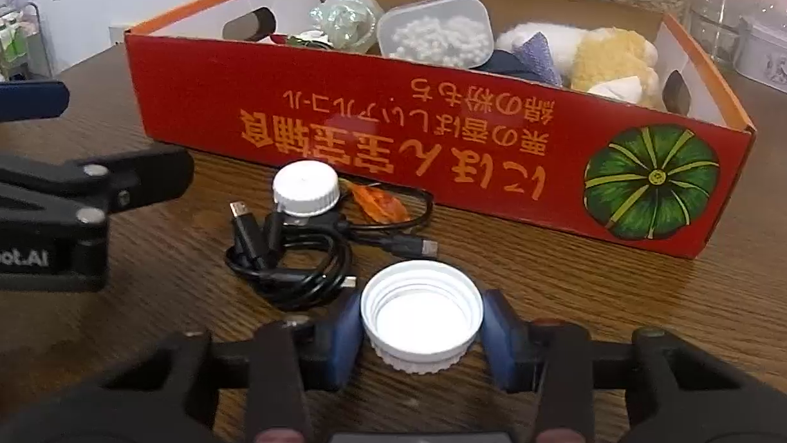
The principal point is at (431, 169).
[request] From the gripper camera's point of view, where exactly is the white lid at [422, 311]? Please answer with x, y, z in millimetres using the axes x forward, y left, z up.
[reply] 147, 0, -39
